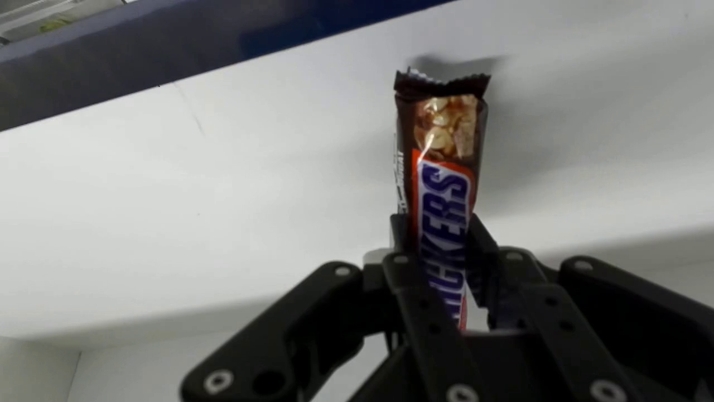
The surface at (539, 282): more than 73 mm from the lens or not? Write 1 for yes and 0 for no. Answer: 1
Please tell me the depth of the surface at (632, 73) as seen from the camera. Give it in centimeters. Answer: Roughly 17.1 cm from the viewpoint.
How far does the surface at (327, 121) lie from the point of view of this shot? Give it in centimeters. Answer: Close to 17.9 cm.
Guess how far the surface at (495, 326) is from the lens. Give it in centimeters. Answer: Roughly 12.9 cm from the viewpoint.
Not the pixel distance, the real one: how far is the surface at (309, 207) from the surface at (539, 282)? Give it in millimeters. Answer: I get 151 mm.
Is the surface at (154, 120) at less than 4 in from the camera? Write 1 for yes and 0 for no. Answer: 0
